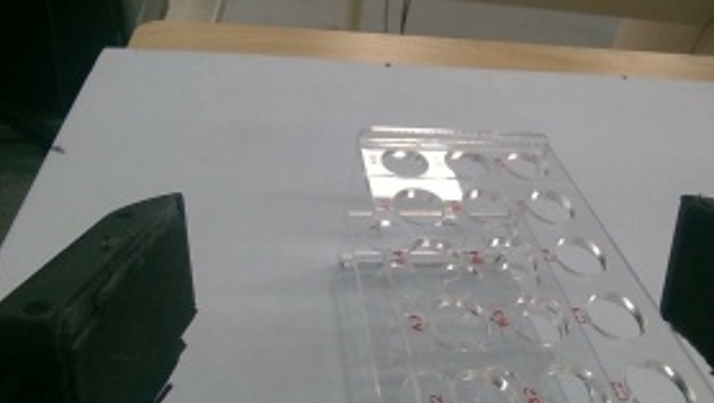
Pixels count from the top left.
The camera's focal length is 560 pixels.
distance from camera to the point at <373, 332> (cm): 23
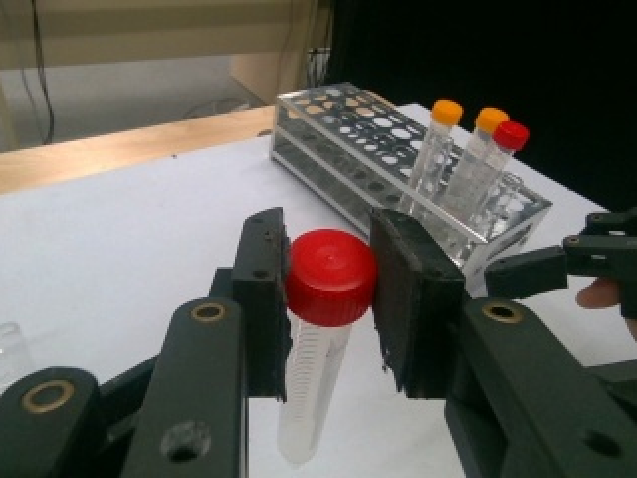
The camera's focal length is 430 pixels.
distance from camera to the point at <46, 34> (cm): 122
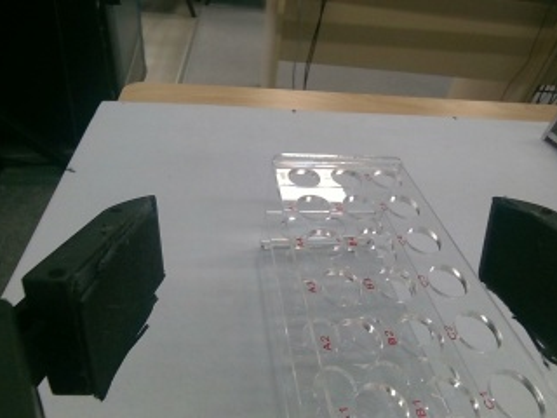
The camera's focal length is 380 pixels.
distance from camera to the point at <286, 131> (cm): 38
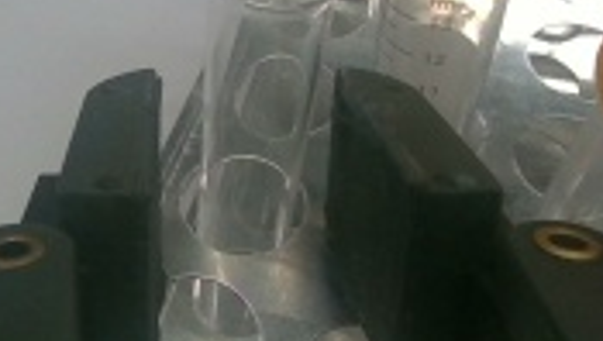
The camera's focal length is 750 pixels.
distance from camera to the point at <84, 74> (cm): 22
